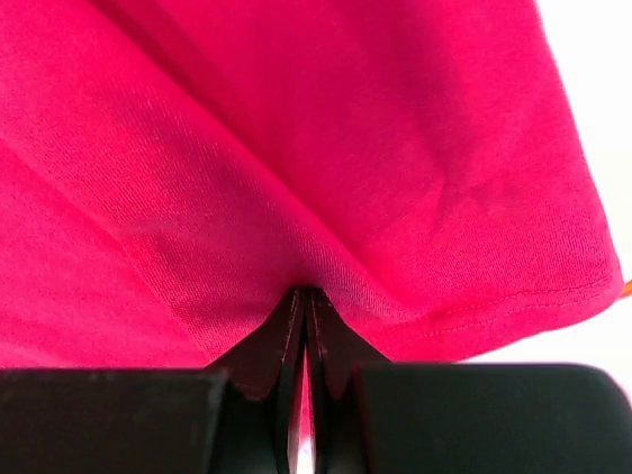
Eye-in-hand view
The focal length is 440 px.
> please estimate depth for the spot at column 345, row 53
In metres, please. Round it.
0.11 metres
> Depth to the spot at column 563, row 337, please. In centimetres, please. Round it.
22 centimetres
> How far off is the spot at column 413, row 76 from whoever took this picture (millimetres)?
115 millimetres
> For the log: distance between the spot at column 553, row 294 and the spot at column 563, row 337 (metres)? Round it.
0.08 metres
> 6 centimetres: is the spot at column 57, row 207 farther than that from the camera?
yes
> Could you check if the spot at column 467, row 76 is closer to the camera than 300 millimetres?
yes
